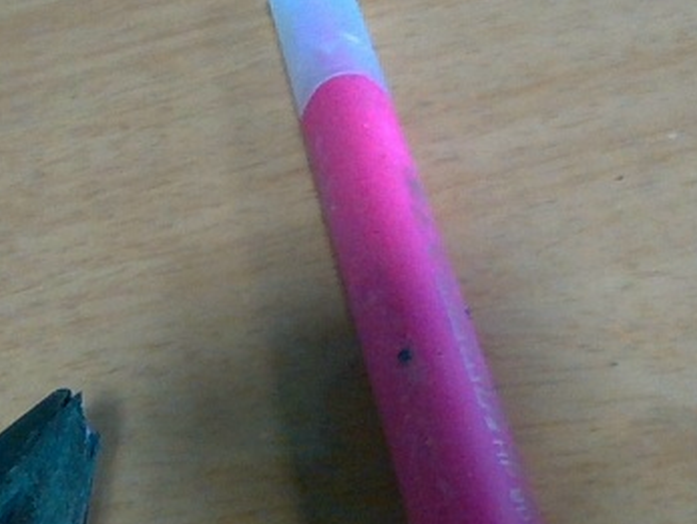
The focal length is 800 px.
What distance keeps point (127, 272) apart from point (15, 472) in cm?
5.4

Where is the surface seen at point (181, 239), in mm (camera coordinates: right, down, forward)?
(-28, -4, 133)

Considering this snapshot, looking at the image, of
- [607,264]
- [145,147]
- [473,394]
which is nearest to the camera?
[473,394]

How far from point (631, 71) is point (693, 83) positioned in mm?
11

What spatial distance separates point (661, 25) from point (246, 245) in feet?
0.28

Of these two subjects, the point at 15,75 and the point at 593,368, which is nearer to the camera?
the point at 593,368

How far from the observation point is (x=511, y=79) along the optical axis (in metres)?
0.14

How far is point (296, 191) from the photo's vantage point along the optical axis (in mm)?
136

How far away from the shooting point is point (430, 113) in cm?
14.2

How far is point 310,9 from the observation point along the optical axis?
139 mm

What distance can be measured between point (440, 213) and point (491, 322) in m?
0.02

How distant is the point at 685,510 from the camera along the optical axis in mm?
104

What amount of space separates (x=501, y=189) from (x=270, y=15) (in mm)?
62

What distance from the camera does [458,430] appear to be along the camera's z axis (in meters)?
0.10

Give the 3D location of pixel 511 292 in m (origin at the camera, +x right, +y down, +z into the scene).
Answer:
(0.025, 0.005, 0.122)

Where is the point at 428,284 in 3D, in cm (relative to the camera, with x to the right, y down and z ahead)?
(1.1, 0.3, 10.8)

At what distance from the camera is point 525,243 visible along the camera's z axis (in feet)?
0.41

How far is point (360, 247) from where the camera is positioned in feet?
0.38

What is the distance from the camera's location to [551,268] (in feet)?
0.41

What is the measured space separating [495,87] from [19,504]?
103 millimetres

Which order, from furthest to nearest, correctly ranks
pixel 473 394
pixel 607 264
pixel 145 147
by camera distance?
pixel 145 147, pixel 607 264, pixel 473 394

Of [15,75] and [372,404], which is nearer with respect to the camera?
[372,404]

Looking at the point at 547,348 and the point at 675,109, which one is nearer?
the point at 547,348
